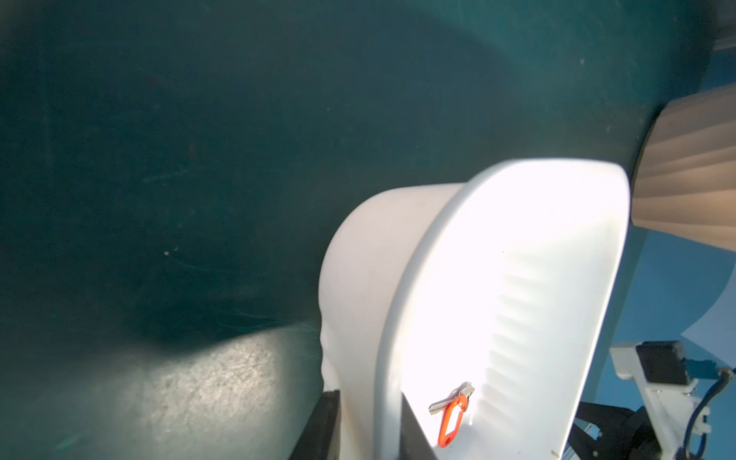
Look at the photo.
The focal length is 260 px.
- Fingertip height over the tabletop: 3.7 centimetres
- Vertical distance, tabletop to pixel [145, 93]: 0.0 centimetres
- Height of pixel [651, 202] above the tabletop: 2.1 centimetres
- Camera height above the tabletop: 10.1 centimetres
